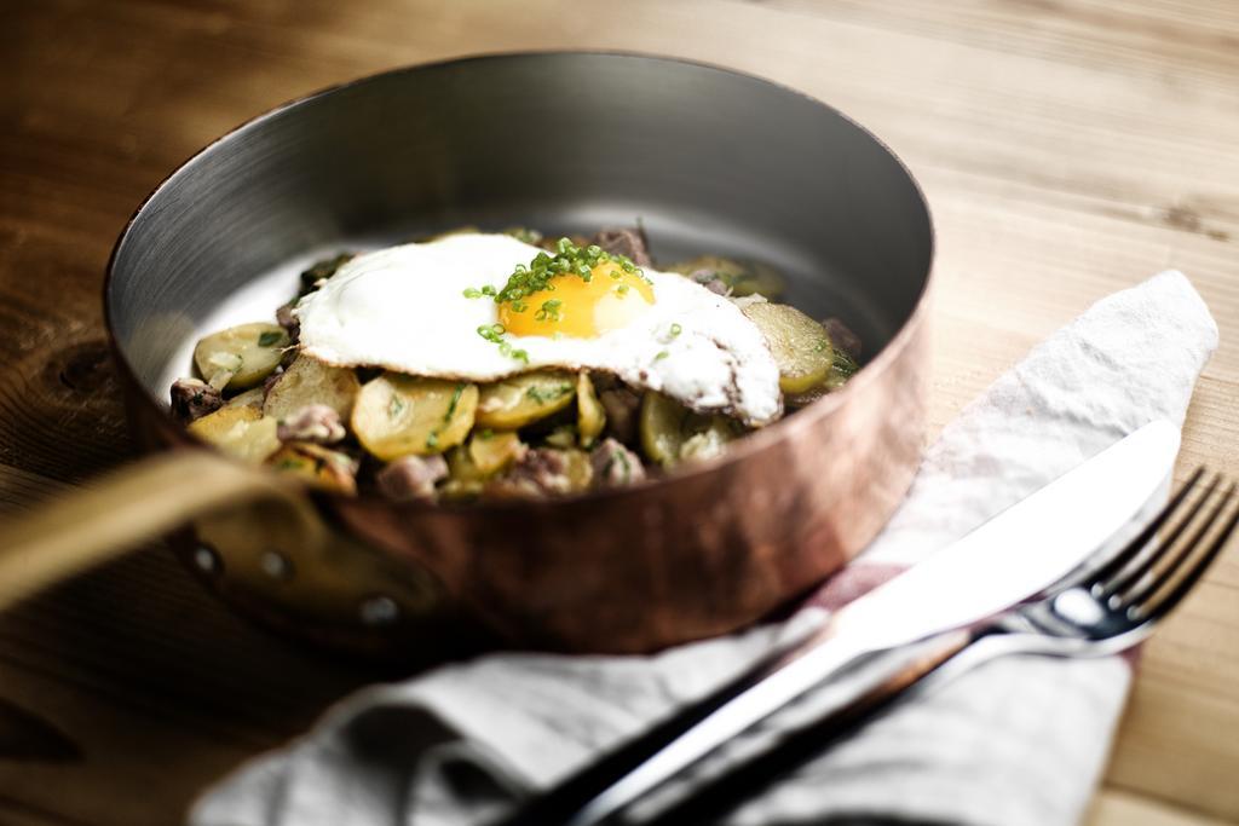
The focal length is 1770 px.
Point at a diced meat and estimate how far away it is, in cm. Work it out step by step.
Location: (534, 475)
Edges: (487, 489), (568, 466)
Apparent size = sqrt((568 - 487)^2 + (489 - 466)^2) = 84 px
Actual size ≈ 1.9 cm
Depth = focal length * actual size / apparent size = 1770 * 1.9 / 84 = 40.0 cm
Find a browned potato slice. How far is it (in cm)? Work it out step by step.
Location: (413, 415)
Edges: (352, 421), (476, 409)
Apparent size = sqrt((476 - 352)^2 + (421 - 409)^2) = 125 px
Actual size ≈ 2.9 cm
Depth = focal length * actual size / apparent size = 1770 * 2.9 / 125 = 41.1 cm
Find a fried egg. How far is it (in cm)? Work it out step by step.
Location: (539, 327)
Edges: (305, 298), (773, 360)
Apparent size = sqrt((773 - 305)^2 + (360 - 298)^2) = 472 px
Actual size ≈ 11.5 cm
Depth = focal length * actual size / apparent size = 1770 * 11.5 / 472 = 43.1 cm
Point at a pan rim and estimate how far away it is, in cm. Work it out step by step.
Location: (566, 501)
Edges: (108, 290), (926, 308)
Apparent size = sqrt((926 - 108)^2 + (308 - 290)^2) = 818 px
Actual size ≈ 16.7 cm
Depth = focal length * actual size / apparent size = 1770 * 16.7 / 818 = 36.1 cm
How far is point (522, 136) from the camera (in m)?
0.523
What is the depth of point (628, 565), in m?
0.357
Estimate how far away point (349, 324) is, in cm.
43.3
